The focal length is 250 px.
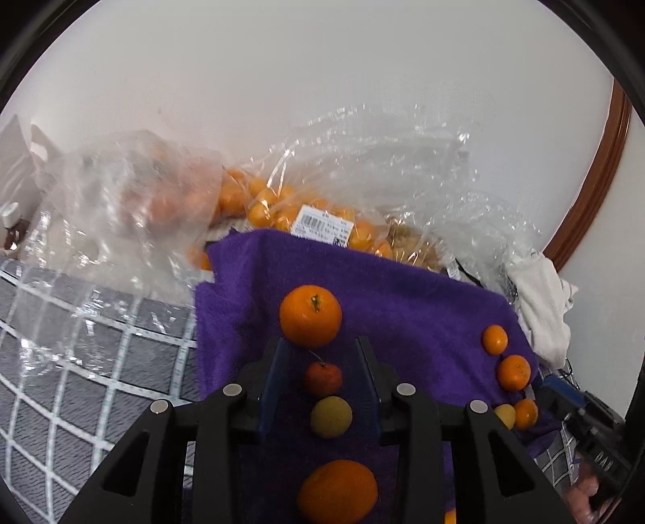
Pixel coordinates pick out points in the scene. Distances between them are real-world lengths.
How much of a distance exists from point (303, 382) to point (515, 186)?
0.50 m

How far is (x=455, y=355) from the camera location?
8.35 inches

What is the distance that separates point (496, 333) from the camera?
224 mm

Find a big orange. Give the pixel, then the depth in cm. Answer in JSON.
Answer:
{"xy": [310, 315], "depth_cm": 15.1}

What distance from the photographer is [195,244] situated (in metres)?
0.17

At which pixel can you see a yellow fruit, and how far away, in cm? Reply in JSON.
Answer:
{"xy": [329, 416], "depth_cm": 12.1}

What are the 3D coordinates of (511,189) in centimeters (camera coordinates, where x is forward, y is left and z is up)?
(34.7, -36.9, 17.3)

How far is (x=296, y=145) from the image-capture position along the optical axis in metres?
0.24

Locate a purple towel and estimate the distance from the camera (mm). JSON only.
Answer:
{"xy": [402, 307], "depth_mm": 234}

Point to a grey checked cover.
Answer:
[81,362]

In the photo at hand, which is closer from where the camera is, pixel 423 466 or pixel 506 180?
pixel 423 466

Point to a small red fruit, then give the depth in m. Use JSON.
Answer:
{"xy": [323, 378], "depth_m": 0.136}

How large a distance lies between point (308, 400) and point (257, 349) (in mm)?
46

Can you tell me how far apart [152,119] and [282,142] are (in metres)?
0.19

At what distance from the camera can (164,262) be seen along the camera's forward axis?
0.15 metres

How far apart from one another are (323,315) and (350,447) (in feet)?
0.29

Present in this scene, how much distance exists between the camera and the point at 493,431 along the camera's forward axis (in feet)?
0.17

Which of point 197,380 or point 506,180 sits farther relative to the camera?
point 506,180

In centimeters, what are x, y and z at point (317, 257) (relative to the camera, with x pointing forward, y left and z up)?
(20.4, 0.1, 1.8)

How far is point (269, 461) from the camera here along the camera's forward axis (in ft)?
0.35

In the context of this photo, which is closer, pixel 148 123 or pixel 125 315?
pixel 125 315

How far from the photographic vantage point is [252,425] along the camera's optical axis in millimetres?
65
